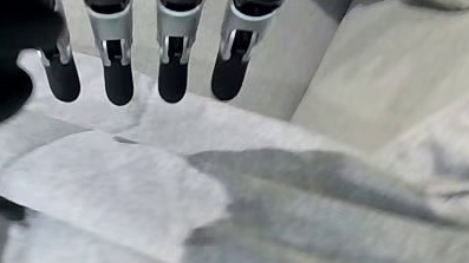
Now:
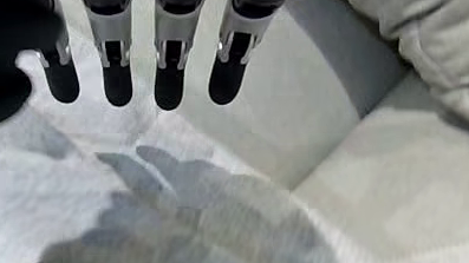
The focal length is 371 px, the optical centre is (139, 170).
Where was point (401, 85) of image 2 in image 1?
out of view
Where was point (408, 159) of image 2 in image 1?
[382, 50]
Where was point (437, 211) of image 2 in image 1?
[413, 90]
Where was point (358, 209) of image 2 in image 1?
[350, 109]
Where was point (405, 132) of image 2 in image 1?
[376, 25]
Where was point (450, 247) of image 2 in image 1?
[427, 118]
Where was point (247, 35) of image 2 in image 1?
on the gripper
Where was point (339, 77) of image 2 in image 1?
out of view
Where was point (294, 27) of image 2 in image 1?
out of view
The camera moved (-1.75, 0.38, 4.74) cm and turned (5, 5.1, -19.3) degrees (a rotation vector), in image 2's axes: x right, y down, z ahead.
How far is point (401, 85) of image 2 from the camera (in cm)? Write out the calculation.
In image 1: out of view, so can't triangulate
Depth ~ 38.5 cm
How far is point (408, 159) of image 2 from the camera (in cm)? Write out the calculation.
In image 1: (382, 50)
Lens distortion: small
Without the rotation = (382, 50) rotated by (-5, -5.1, 19.3) degrees = (353, 165)
Shift in x = 353 - 408 = -55 px
Pixels from centre = 353 - 139 = 214 px
Depth = (focal length * move right - pixels from centre * move ahead) / shift = (371 * (-1.75) - 214 * 4.74) / (-55) = (-649.25 - 1014.36) / (-55) = -1663.61 / (-55) = 30.2 cm
